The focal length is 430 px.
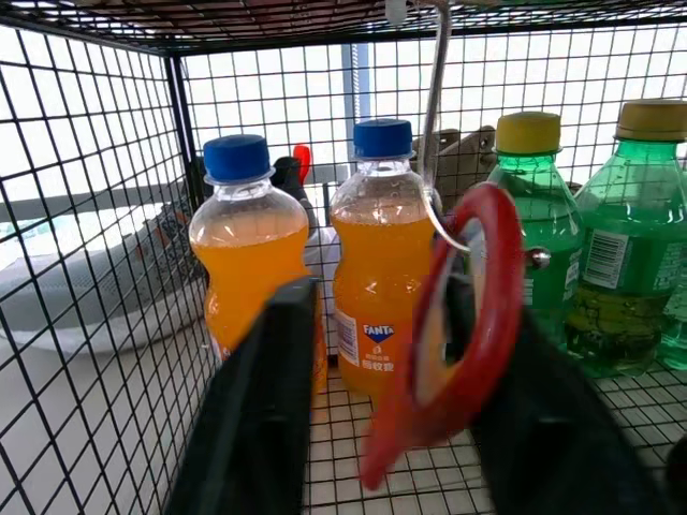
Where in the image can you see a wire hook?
(430, 119)

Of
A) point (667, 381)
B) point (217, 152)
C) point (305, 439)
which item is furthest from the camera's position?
point (667, 381)

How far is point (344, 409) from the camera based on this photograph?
0.869 ft

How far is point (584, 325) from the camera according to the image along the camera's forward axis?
253 millimetres

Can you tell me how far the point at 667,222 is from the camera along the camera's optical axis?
0.712 feet

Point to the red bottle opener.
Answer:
[457,323]

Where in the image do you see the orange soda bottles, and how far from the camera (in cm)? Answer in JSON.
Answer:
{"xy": [380, 258], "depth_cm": 21.3}

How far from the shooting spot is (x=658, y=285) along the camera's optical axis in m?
0.225

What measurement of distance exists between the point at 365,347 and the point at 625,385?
171 mm

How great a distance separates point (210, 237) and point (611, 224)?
0.207m

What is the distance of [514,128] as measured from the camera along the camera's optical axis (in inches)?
8.17

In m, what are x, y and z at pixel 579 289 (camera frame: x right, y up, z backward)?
(0.138, -0.018, -0.247)

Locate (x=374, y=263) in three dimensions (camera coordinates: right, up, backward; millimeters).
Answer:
(15, -2, -216)

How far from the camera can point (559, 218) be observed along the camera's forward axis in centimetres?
21.7

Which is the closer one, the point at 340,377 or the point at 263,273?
the point at 263,273

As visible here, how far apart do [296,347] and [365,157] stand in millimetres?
163

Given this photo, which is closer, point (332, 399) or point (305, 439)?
point (305, 439)

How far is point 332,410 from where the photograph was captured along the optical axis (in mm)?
265

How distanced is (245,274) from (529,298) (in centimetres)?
15.4

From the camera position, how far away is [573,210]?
22.3 cm
